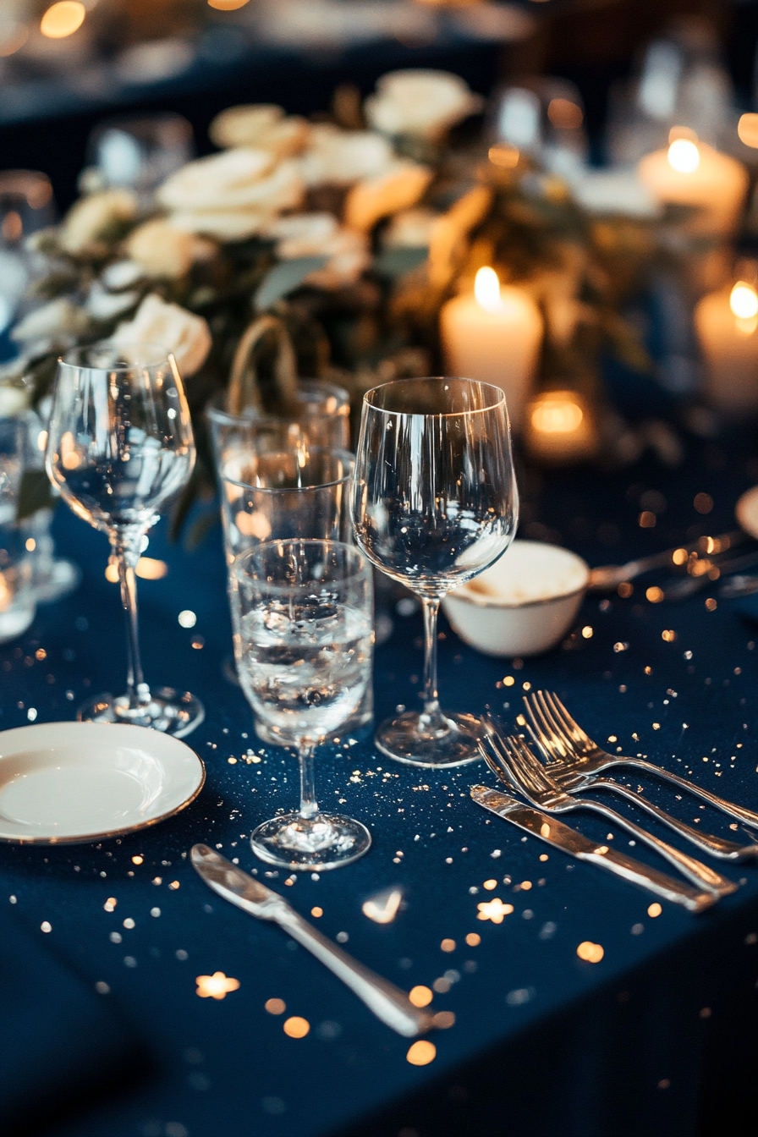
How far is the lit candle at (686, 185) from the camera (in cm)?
189.5
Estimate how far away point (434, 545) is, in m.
0.82
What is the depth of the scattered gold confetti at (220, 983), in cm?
66.2
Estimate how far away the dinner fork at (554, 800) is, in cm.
83.5
